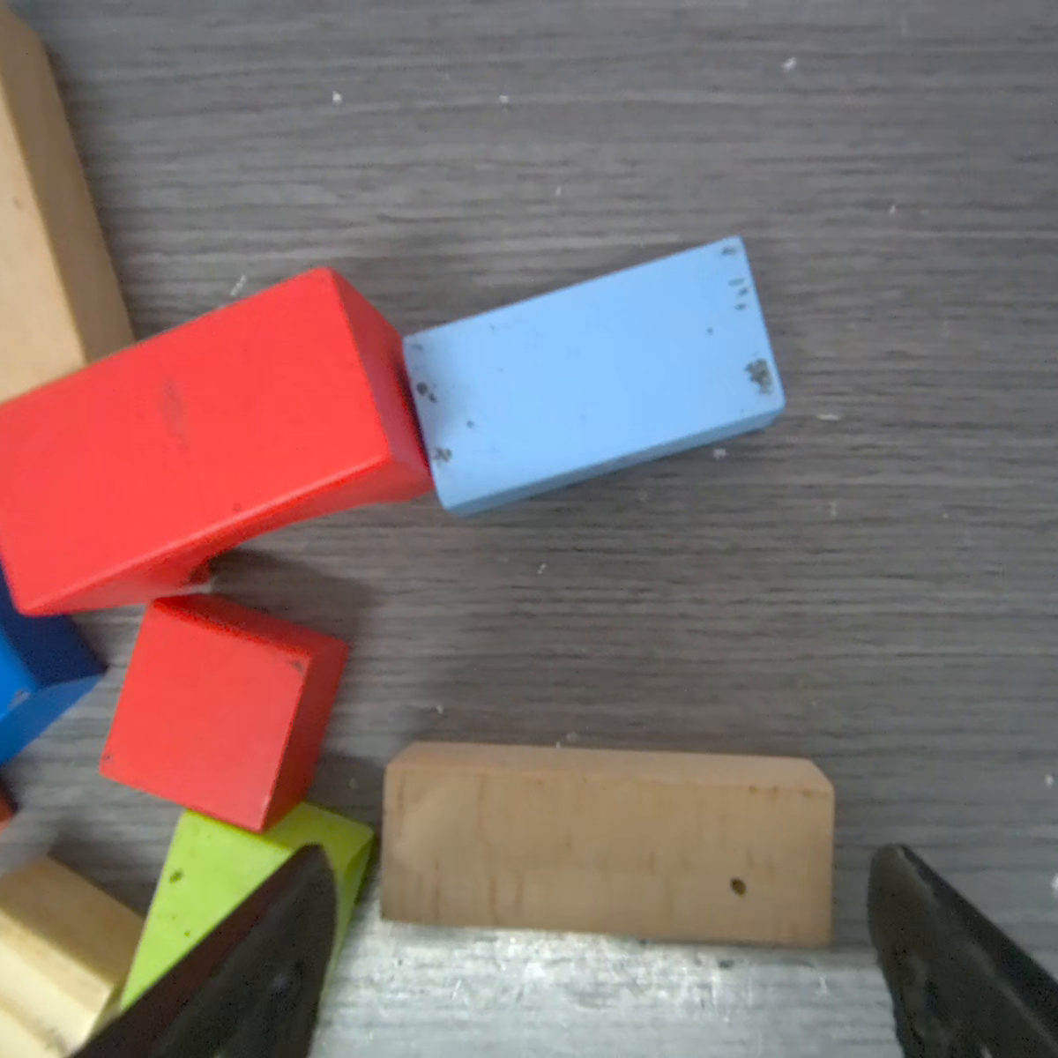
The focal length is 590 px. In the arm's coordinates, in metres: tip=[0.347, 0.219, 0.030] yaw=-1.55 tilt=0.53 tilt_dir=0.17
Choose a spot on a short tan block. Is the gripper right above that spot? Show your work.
Short tan block: at (608, 844)
Spot straight below the gripper: (608, 866)
Error right in the picture ≈ 0.001 m
Error up in the picture ≈ 0.003 m
Picture right, in the arm's axes = (cos(yaw), sin(yaw)) = (cos(-1.55), sin(-1.55)) = (0.021, -1.000)
Picture up, in the arm's axes = (-sin(yaw), cos(yaw)) = (1.000, 0.021)
Move = error right · picture right + error up · picture up = 0.001 · (0.021, -1.000) + 0.003 · (1.000, 0.021) = (0.003, -0.001) m
New position = tip + move = (0.347, 0.219) + (0.003, -0.001) = (0.350, 0.218) m
Length of the move = √(0.003² + (-0.001)²) = 0.003 m
Lined up (within 0.02 m)? 0.003 < 0.02, so yes
